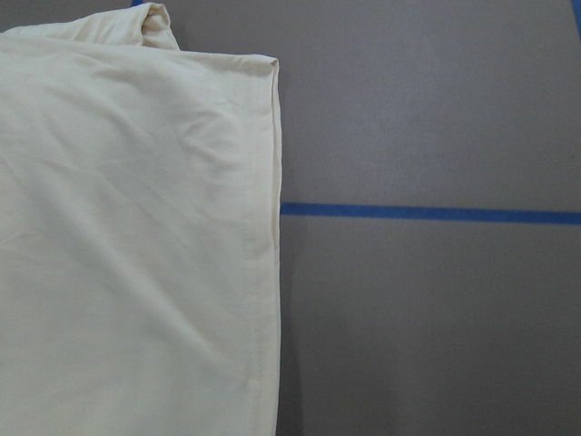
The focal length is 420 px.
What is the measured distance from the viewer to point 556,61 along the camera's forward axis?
1.161ft

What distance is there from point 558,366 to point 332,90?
0.835 feet

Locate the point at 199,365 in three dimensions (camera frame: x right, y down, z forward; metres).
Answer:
(-0.058, 0.094, 0.266)

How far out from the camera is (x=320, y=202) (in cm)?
30.9

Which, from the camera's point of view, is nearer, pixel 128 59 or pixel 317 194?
pixel 317 194

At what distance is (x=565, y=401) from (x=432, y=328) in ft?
0.298

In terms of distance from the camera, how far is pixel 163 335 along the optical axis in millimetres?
273

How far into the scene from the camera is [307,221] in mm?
304

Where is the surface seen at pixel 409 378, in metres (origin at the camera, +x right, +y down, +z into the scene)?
(0.075, 0.103, 0.268)

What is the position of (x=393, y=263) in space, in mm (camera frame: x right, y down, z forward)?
(71, 33, 293)

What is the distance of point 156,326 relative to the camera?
0.904 feet

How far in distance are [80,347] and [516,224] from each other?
31.1 centimetres

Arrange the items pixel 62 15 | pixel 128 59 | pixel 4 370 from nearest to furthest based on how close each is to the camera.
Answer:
pixel 4 370
pixel 128 59
pixel 62 15

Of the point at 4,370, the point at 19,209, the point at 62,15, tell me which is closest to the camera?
the point at 4,370

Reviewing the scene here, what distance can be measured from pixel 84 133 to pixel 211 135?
98 mm

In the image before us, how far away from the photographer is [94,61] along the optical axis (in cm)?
34.4

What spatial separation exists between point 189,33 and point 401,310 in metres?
0.287

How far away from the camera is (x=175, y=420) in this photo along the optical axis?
0.255 m

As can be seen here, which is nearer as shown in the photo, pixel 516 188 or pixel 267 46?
pixel 516 188

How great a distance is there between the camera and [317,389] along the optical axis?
0.871ft

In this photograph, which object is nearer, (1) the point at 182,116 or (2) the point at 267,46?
(1) the point at 182,116

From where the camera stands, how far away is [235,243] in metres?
0.292

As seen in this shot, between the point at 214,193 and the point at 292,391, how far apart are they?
5.67 inches
